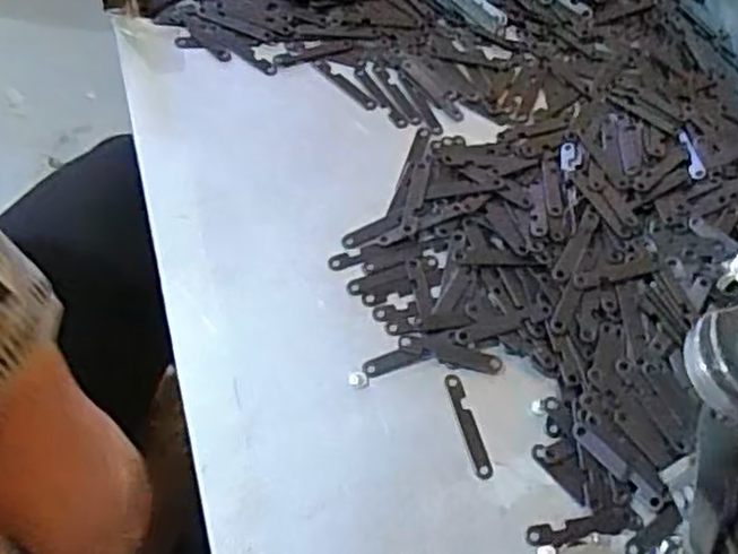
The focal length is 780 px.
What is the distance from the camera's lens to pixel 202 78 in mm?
469

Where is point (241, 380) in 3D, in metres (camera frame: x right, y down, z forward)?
(-0.062, 0.050, 0.379)

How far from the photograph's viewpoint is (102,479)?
419mm

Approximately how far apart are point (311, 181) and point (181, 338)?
114mm

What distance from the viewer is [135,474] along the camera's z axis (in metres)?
0.435

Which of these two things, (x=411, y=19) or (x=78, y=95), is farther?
(x=78, y=95)

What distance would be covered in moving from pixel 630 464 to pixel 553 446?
0.036 metres

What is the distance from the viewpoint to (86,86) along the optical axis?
1.462m

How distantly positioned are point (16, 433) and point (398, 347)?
20.1 cm

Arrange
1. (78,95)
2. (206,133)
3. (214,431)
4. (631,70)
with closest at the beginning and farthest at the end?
(214,431) < (206,133) < (631,70) < (78,95)

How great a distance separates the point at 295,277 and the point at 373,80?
0.485 feet

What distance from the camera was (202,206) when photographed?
0.419 meters

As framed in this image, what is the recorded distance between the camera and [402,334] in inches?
15.55

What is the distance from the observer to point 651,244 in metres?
0.427

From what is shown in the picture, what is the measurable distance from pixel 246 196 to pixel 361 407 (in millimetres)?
133

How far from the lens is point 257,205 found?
16.70 inches

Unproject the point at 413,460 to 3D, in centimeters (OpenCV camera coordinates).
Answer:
(2.1, 8.6, 36.6)

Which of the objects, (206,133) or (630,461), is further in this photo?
(206,133)

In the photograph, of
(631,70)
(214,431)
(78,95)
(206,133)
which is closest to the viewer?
(214,431)

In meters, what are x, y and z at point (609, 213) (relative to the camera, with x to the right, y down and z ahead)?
(0.133, -0.035, 0.434)

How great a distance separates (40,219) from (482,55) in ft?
1.014

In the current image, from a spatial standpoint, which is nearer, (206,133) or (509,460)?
(509,460)

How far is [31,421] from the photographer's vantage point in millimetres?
406
